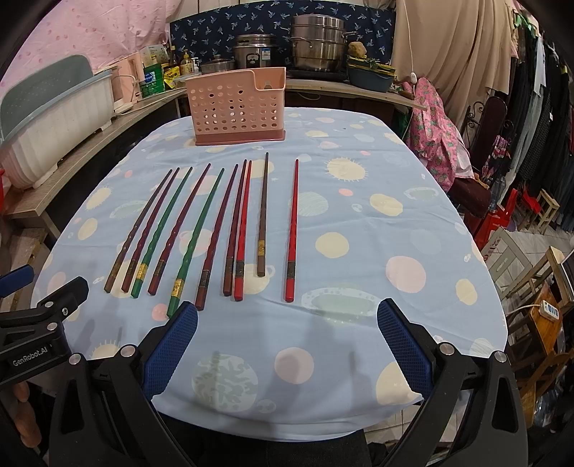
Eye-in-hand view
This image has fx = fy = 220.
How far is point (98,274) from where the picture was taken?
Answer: 198 millimetres
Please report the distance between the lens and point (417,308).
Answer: 178 millimetres
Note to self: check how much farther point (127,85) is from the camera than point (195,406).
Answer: 435 millimetres
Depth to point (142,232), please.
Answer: 241 millimetres
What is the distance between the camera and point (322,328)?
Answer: 171 millimetres
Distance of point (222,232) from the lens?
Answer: 241 millimetres
